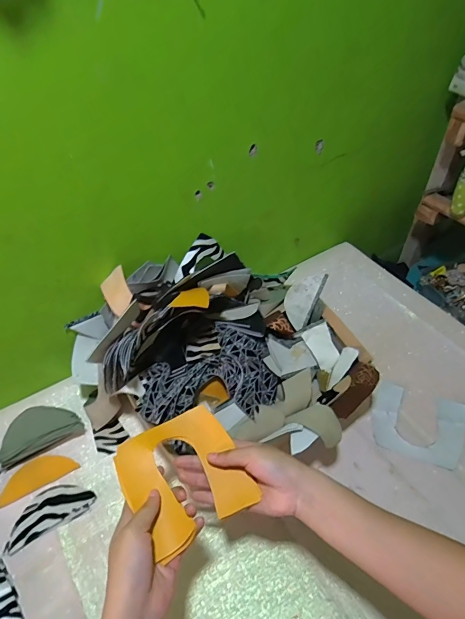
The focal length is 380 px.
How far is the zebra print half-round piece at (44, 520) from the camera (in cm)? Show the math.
Endpoints: (3, 547), (96, 494)
Physical size ≈ 15.1 cm
Apparent size = √((96 - 3)² + (547 - 494)²) = 107 px
Distance from the camera = focal length × physical size / apparent size = 380 × 15.1 / 107 = 53.6 cm
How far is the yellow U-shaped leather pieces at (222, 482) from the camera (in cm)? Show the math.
Endpoints: (127, 504), (234, 443)
Physical size ≈ 13.4 cm
Apparent size = √((234 - 127)² + (504 - 443)²) = 123 px
Distance from the camera = focal length × physical size / apparent size = 380 × 13.4 / 123 = 41.4 cm
